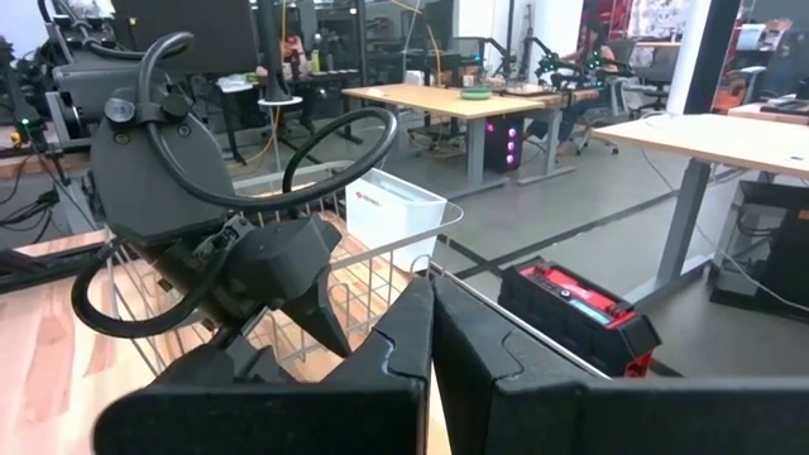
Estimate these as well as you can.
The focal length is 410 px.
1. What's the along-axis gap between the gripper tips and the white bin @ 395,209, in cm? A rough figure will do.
41 cm.
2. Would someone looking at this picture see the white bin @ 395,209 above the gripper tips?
Yes.
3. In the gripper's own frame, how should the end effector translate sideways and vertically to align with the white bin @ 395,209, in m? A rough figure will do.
0.02 m to the left and 0.11 m down.
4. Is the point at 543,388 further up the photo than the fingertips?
No.
